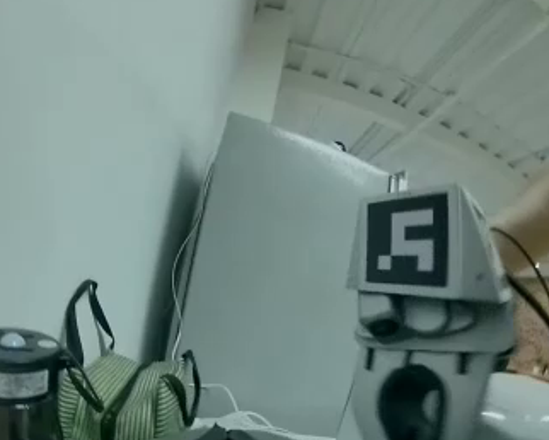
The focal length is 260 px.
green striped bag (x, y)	x=128, y=399
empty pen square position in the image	no empty pen square in this image
